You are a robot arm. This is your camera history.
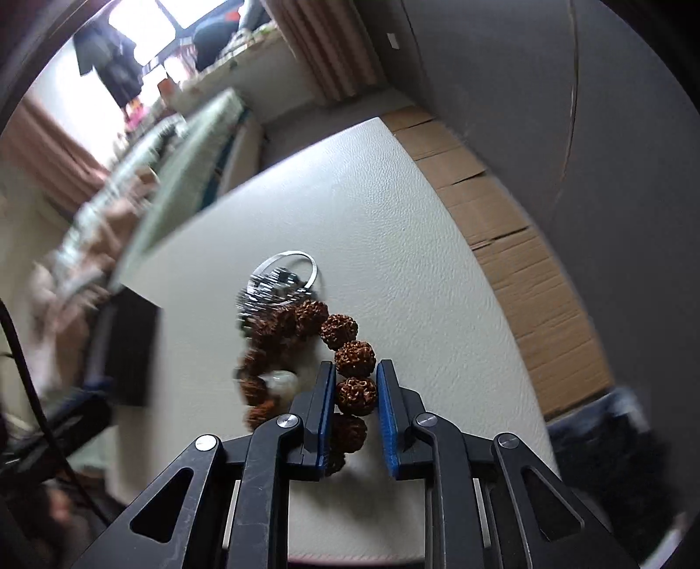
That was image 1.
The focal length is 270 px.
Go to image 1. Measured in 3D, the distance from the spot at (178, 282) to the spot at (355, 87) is 1.554 m.
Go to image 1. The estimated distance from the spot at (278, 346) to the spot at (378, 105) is 1.479 m.
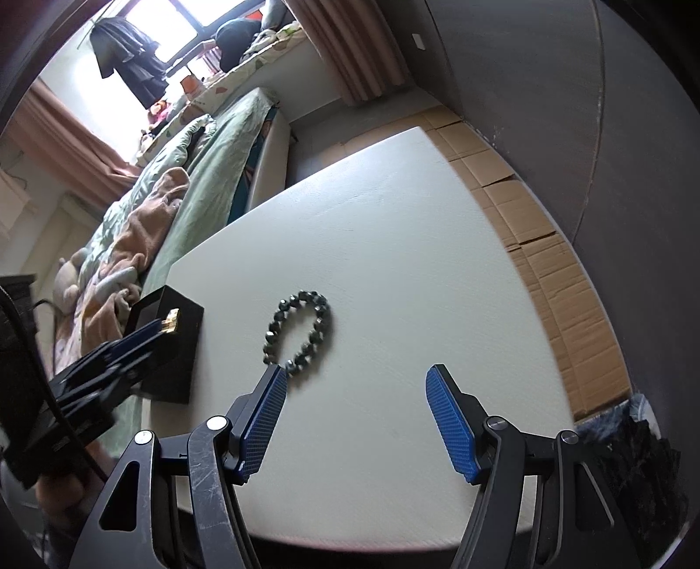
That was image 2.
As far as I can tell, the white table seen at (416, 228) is 0.194 m from the camera.
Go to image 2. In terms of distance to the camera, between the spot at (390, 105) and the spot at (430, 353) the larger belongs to the spot at (390, 105).
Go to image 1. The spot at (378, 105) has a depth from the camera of 1.158 m.
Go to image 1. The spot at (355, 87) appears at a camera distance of 1.203 m.
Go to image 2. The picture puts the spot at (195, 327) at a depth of 0.262 m.
